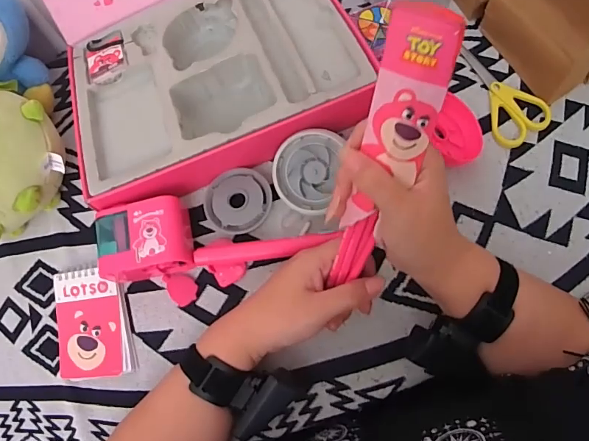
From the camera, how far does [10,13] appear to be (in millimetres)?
425

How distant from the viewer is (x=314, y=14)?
46.1cm

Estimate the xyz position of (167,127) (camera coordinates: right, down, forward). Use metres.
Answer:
(-0.129, -0.094, 0.441)

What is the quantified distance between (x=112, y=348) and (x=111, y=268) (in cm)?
8.6

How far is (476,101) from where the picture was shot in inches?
17.97

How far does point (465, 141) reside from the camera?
1.435 ft

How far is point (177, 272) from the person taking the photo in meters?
0.448

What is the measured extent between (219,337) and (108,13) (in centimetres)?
40.9

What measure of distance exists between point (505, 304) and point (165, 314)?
0.318 metres

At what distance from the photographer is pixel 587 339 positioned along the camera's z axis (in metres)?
0.314

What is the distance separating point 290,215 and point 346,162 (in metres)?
0.156

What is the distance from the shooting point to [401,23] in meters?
0.241

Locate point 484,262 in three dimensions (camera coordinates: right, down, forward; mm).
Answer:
(145, 34, 322)

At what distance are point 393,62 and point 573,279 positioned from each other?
1.009 feet

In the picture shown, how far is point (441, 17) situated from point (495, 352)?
0.253m

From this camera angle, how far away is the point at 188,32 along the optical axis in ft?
1.683

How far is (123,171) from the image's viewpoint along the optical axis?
17.13 inches

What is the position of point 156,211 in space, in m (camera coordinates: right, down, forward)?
(-0.129, -0.008, 0.413)
